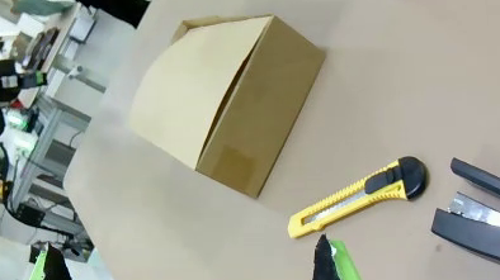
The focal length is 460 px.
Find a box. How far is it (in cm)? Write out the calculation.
Position in the image: (221, 99)
Endpoints: (186, 164), (260, 17)
Size in pixels = √((260 − 186)² + (164 − 17)²) = 165 px
True size ≈ 18.0 cm
Distance = focal length × true size ÷ size in pixels = 460 × 18.0 ÷ 165 = 50.2 cm
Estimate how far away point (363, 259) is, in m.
0.35
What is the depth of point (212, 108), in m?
0.48
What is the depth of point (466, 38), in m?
0.34
